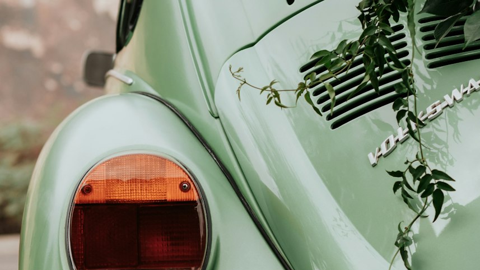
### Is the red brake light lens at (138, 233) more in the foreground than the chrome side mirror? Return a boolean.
true

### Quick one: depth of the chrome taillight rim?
about 5 feet

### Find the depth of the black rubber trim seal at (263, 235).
about 5 feet

